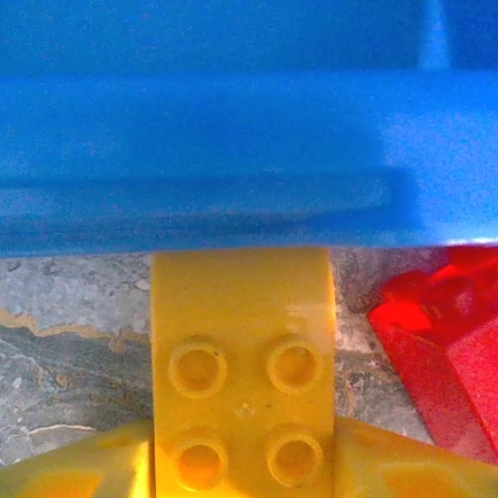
Could you work out how far sideways the hand needs to shift to line up with the red plastic brick seen at (488, 337)? Give it in centimeters. Reply in plain English.
=> My estimate is 3.8 centimeters right.
Operator question: how far should I jog the arm left/right and up/down to center on the yellow lego seen at (243, 318)? Give it in centimeters. Reply in plain English.
=> The move is 0.1 centimeters right and 3.2 centimeters up.
How far does the camera sit from the yellow lego seen at (243, 318)? Give it in centimeters. Reply in plain English.
=> 7.7 centimeters or so.
From the gripper's perspective, how far above or below its aim is the red plastic brick seen at (488, 337)? Give it in centimeters. Reply in plain English.
=> Looks like 3.3 centimeters up.
